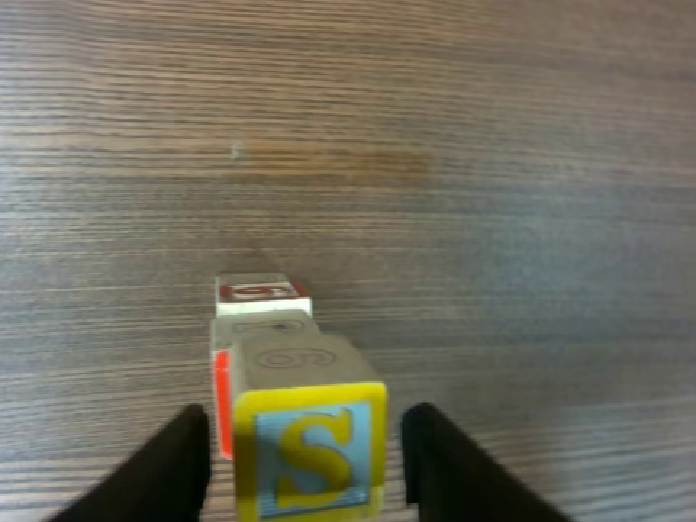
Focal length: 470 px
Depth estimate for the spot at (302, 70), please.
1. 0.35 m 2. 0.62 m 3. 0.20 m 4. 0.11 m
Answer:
3. 0.20 m
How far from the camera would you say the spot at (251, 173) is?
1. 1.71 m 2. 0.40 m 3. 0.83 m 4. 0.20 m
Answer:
4. 0.20 m
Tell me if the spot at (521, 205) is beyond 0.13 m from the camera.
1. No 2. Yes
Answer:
2. Yes
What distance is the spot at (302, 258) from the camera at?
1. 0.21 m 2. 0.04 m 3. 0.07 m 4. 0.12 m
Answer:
1. 0.21 m
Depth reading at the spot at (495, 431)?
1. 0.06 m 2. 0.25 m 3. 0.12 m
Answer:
2. 0.25 m
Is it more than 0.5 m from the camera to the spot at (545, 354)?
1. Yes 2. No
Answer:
2. No
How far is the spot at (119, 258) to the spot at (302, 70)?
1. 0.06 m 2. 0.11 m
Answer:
2. 0.11 m
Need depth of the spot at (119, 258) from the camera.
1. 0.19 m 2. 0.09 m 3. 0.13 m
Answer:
1. 0.19 m
